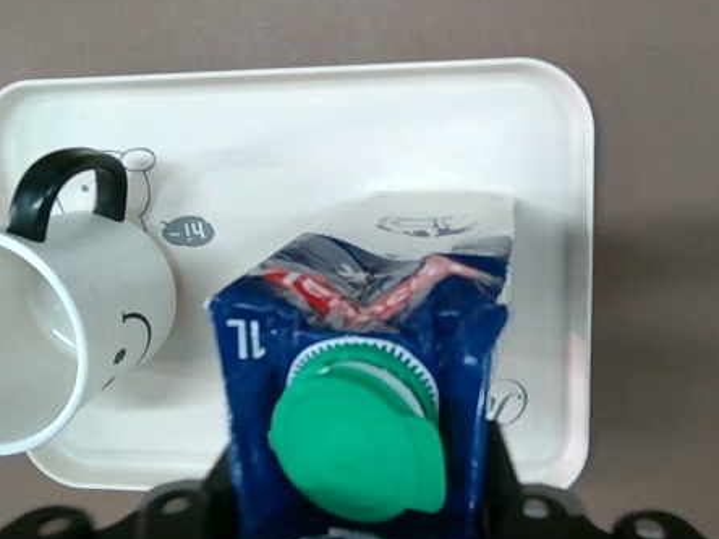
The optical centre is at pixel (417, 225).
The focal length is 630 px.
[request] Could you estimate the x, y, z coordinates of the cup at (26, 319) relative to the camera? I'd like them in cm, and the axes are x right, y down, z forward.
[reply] (-19.0, 4.6, 30.3)
